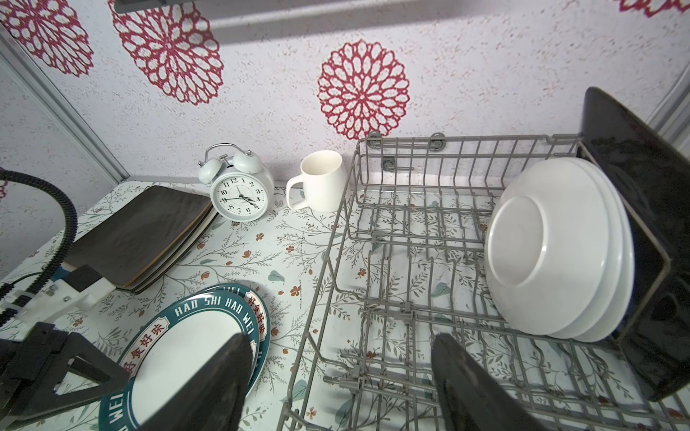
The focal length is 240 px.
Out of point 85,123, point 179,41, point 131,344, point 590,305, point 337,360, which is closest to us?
point 590,305

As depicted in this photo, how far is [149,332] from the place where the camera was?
0.349m

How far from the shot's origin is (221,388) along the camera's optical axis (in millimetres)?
77

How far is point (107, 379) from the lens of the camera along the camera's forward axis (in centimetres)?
26.8

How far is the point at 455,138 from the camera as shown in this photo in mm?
443

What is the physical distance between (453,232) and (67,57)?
0.854 m

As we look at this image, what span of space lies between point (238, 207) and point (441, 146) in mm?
407

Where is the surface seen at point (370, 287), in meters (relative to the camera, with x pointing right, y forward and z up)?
(0.044, 0.368, -0.109)

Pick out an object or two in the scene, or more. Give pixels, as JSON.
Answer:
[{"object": "upright black-backed square plate", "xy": [634, 179]}]

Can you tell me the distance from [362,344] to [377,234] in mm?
168

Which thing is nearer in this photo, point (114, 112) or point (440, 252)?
point (440, 252)

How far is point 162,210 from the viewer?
494 millimetres

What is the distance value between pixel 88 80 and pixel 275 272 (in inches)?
23.63

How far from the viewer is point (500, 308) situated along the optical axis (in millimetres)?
302

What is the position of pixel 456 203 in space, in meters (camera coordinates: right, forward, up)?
(0.218, 0.459, 0.014)

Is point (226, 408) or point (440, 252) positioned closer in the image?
point (226, 408)

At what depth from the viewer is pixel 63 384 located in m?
0.323

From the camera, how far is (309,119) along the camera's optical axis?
0.501 m
